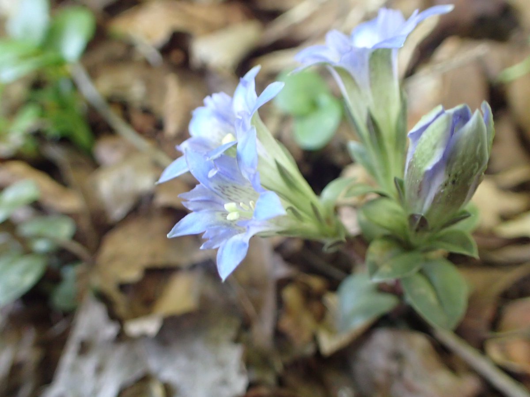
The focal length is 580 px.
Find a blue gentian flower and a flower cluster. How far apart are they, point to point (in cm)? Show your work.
Blue gentian flower: at (372, 86), depth ≈ 10.9 cm
Flower cluster: at (244, 179), depth ≈ 9.7 cm
Offset in the image plane ≈ 2.9 cm
Depth offset = 10.9 − 9.7 = 1.2 cm
Straight-line distance = √(offset in the image plane² + depth offset²) = √(2.9² + 1.2²) = 3.1 cm
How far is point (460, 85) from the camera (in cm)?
16.0
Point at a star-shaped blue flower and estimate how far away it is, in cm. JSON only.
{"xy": [366, 42], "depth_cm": 11.4}
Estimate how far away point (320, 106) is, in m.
0.160
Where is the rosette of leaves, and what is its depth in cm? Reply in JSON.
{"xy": [310, 108], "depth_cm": 15.9}
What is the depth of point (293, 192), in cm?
10.6
